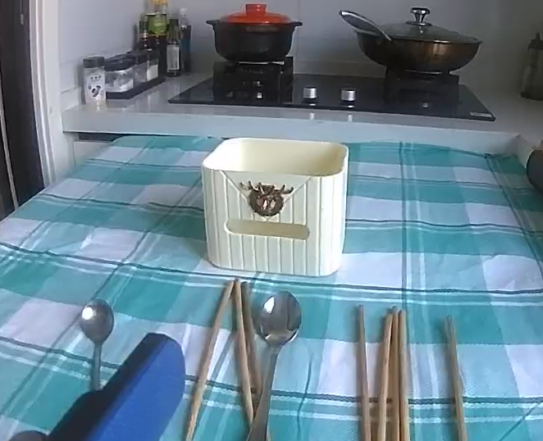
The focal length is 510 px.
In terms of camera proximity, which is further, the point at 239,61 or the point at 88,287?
the point at 239,61

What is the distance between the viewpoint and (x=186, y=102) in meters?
1.140

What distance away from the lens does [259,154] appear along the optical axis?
2.157 feet

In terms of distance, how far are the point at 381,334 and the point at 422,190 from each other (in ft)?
1.273

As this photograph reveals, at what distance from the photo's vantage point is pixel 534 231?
25.72 inches

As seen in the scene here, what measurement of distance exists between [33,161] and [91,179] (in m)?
0.339

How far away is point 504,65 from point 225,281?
1233mm

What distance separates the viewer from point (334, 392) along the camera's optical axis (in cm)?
41.4

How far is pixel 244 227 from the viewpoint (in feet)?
1.885

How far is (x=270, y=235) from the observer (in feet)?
1.875

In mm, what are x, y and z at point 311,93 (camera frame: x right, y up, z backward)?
(85, 287, -1114)

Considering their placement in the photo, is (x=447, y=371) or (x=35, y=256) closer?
(x=447, y=371)

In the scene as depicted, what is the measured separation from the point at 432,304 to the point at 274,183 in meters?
0.215

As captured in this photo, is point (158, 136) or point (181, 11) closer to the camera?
point (158, 136)

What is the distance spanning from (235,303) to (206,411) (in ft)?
0.509

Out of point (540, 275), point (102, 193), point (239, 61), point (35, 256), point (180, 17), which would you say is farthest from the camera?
point (180, 17)

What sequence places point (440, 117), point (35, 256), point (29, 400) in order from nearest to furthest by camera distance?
point (29, 400) < point (35, 256) < point (440, 117)

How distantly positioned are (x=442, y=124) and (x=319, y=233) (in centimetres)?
55.7

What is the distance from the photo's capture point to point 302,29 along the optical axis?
1478mm

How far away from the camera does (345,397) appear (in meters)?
0.407

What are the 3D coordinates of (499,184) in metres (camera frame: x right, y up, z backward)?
(0.398, 0.062, -0.821)

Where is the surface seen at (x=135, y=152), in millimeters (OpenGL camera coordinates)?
(-280, 131, -998)

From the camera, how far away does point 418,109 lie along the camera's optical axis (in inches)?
42.58
